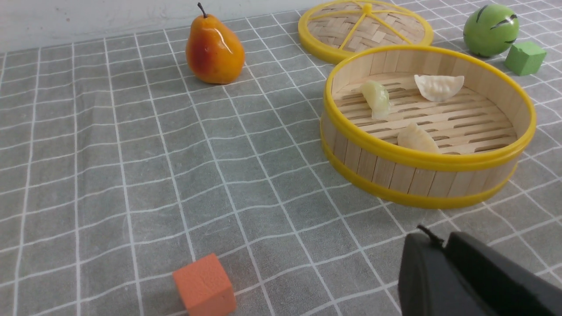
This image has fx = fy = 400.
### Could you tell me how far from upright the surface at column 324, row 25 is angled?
73°.

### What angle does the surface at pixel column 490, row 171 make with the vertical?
1°.

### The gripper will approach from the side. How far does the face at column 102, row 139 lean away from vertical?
90°.

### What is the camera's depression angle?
42°.

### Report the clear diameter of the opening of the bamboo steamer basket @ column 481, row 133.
8.1 inches.

